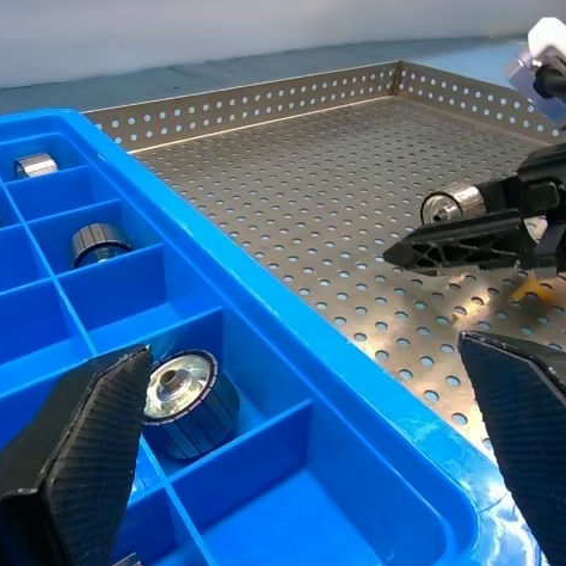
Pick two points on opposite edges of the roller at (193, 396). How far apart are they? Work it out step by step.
True size ≈ 3.8 cm
Edge pixels: (185, 459), (199, 351)
Size in pixels = √((199 - 185)² + (459 - 351)²) = 109 px
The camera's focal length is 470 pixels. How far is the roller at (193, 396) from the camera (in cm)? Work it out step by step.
Distance from the camera = focal length · true size / size in pixels = 470 · 3.8 / 109 = 16.4 cm
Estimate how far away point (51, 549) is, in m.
0.063
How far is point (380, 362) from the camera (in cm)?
22.6
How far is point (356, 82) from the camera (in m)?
0.538
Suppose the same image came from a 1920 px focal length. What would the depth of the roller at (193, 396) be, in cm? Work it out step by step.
Distance from the camera = focal length · true size / size in pixels = 1920 · 3.8 / 109 = 66.9 cm
